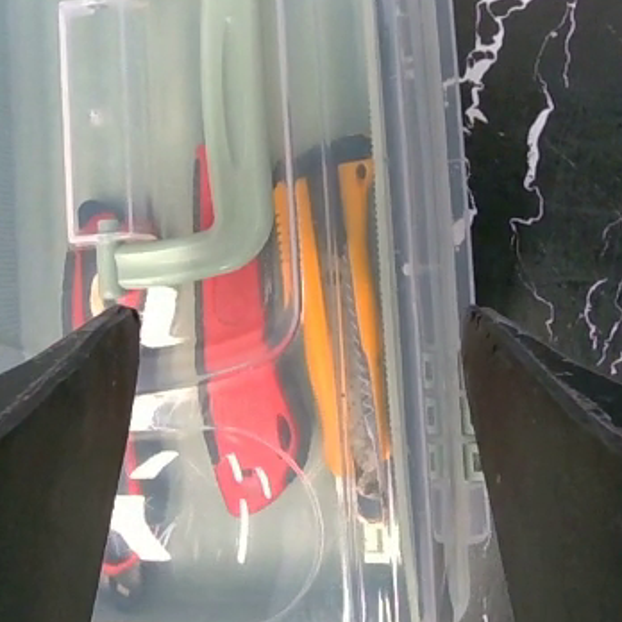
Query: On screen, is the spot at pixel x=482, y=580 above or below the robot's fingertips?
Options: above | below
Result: below
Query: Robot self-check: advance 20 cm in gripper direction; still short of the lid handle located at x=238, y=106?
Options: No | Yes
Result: No
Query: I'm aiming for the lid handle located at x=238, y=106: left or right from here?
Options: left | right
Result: left
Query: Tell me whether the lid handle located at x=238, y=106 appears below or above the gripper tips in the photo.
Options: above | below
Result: above
